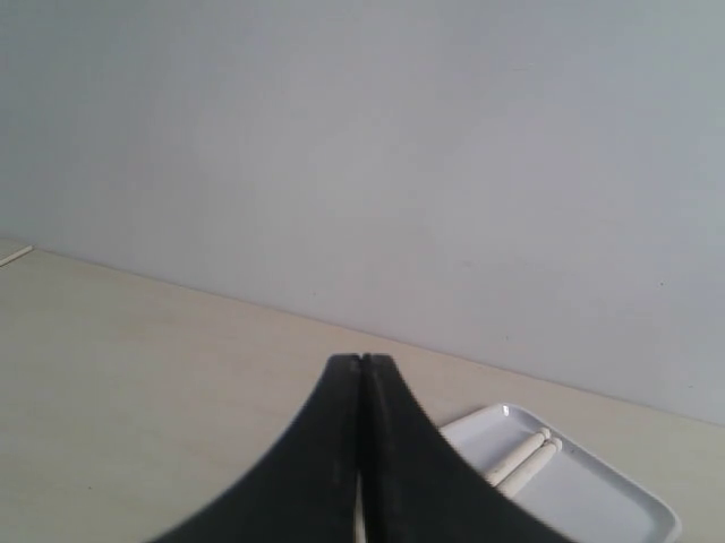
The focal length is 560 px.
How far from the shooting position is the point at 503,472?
1.683 ft

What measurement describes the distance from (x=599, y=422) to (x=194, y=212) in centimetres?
54.4

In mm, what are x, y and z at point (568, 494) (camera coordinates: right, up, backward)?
(189, -226, -512)

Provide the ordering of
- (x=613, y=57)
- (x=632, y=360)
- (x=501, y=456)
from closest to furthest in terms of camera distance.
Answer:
(x=501, y=456) < (x=613, y=57) < (x=632, y=360)

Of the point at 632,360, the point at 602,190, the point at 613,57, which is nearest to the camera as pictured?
the point at 613,57

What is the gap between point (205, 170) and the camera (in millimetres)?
657

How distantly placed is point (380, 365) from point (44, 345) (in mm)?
510

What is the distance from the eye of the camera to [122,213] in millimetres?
681

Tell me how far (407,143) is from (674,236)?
0.33 metres

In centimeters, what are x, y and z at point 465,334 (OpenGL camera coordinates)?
(13.5, -11.4, -71.8)

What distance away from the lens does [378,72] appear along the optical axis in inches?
24.00

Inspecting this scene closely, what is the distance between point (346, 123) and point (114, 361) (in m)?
0.34

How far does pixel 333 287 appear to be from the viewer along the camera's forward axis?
703mm

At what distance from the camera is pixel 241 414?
1.630 ft

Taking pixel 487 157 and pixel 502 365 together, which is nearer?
pixel 487 157

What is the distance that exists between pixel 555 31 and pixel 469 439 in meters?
0.43

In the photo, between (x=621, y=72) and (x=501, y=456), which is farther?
(x=621, y=72)

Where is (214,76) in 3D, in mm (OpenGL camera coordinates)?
(-160, 188, -619)

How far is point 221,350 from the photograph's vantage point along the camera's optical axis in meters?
0.59

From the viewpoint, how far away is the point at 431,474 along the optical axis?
0.07m

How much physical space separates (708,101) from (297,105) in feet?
1.46

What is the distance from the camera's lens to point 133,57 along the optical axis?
616 millimetres

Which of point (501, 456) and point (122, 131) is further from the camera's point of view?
point (122, 131)
